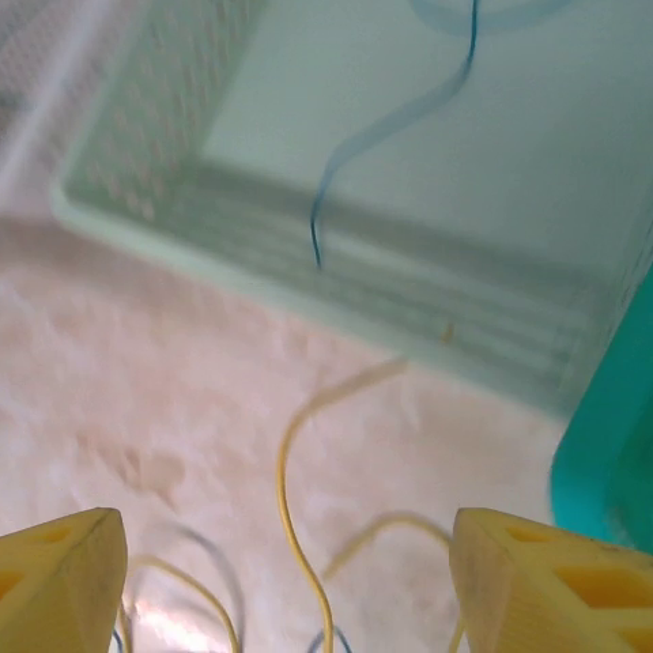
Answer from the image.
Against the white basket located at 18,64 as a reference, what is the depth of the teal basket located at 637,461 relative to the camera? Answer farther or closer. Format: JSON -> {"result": "closer"}
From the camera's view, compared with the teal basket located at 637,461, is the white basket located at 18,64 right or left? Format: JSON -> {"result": "left"}
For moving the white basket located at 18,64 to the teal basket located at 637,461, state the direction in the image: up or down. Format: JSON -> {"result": "down"}
